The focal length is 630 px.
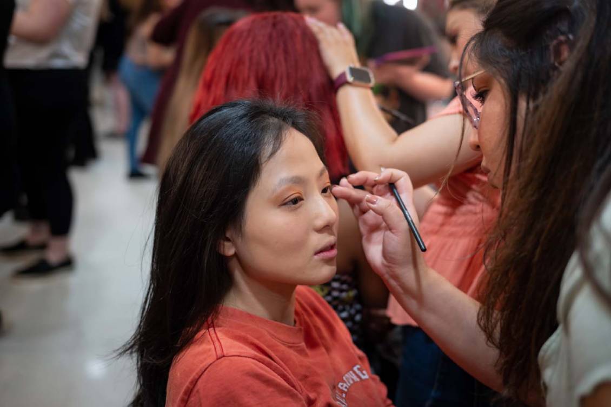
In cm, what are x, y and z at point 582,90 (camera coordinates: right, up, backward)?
(32, 13, -73)

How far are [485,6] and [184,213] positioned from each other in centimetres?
64

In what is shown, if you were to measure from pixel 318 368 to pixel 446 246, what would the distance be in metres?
0.40

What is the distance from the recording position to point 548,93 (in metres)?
0.78

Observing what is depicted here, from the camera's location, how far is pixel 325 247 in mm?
984

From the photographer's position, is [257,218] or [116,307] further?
[116,307]

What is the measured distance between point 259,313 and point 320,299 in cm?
22

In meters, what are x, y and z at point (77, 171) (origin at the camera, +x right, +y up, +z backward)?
(-1.73, 0.25, -4.80)

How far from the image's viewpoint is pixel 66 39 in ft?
8.63

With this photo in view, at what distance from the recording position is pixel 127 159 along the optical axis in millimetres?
5254

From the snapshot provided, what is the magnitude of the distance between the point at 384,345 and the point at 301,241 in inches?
27.4

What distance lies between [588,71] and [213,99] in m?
0.93

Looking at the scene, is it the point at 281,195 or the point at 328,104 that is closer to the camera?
the point at 281,195

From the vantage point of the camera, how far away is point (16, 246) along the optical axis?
10.4ft

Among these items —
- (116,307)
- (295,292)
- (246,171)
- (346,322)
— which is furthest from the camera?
(116,307)

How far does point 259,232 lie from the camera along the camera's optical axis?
0.97m

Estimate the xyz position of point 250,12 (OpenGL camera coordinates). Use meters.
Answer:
(-0.21, 0.73, -2.39)

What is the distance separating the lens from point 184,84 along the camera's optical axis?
2197mm

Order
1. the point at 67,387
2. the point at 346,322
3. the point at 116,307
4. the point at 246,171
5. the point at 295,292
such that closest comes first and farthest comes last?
the point at 246,171 → the point at 295,292 → the point at 346,322 → the point at 67,387 → the point at 116,307

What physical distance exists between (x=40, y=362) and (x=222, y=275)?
159 centimetres

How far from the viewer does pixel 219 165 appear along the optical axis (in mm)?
962

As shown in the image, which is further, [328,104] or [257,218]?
[328,104]

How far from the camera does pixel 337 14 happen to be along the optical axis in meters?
2.19
